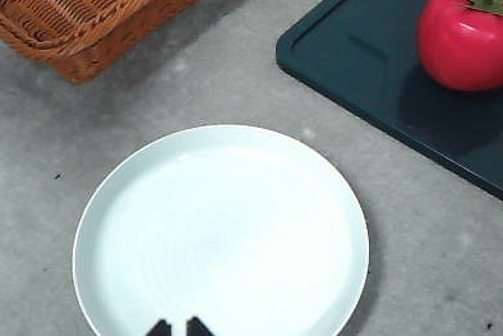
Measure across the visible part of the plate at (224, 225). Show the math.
Physical size: about 18.4 cm
Edge pixels: (73, 261), (368, 247)
Size in pixels = sqrt((368 - 73)^2 + (261 - 247)^2) = 295 px
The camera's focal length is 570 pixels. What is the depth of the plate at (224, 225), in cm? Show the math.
Depth = focal length * physical size / size in pixels = 570 * 18.4 / 295 = 35.6 cm
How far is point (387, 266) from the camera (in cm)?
35.4
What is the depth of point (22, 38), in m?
0.428
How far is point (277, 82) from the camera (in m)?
0.447
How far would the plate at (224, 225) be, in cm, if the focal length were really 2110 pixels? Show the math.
Depth = focal length * physical size / size in pixels = 2110 * 18.4 / 295 = 131.6 cm
